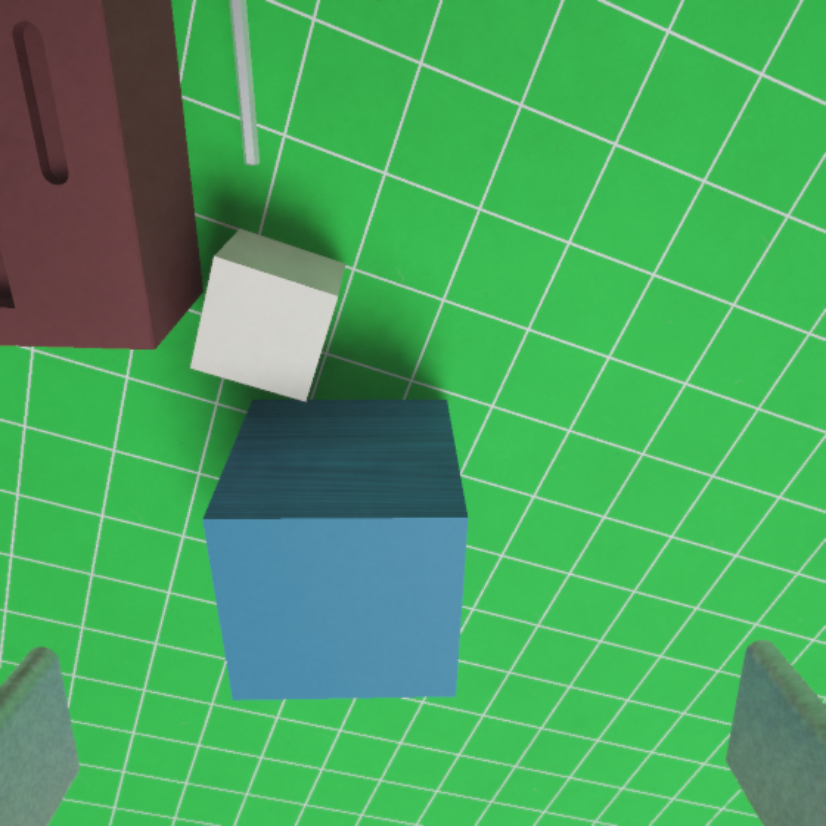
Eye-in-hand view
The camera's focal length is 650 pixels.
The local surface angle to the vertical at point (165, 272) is 0 deg.
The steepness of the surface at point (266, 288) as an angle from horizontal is 0 deg.
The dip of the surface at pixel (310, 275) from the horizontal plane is 90 deg.
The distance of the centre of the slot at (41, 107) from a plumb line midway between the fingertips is 10.0 cm.
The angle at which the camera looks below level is 62 deg.
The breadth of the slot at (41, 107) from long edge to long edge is 0.5 cm.
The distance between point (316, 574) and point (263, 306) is 6.8 cm.
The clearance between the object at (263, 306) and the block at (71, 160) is 0.6 cm.
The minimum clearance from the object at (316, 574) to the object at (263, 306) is 1.5 cm.
